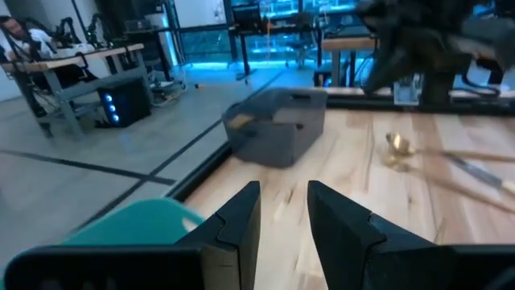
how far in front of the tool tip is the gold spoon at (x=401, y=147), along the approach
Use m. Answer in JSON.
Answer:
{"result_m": 0.331}
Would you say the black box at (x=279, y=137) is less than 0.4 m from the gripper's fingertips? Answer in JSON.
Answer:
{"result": true}
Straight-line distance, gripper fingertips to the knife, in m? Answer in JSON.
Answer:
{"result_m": 0.403}
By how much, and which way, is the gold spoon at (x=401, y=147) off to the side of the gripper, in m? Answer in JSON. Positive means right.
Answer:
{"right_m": 0.235}
